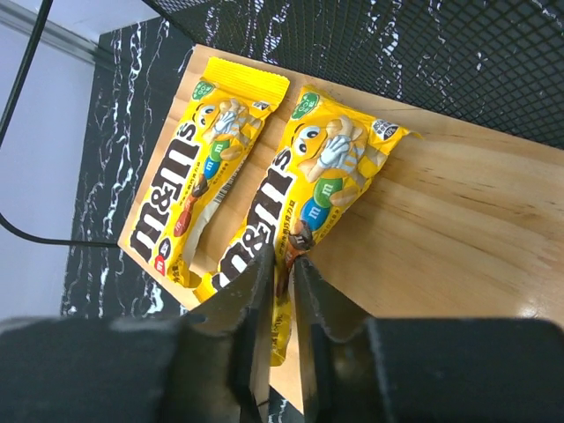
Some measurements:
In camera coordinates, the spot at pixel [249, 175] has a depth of 0.192 m.
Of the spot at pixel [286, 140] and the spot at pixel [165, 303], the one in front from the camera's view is the spot at pixel [286, 140].
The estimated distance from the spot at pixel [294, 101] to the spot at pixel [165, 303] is 0.365 m.
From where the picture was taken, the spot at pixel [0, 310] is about 0.562 m away.
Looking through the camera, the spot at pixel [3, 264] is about 0.558 m away.
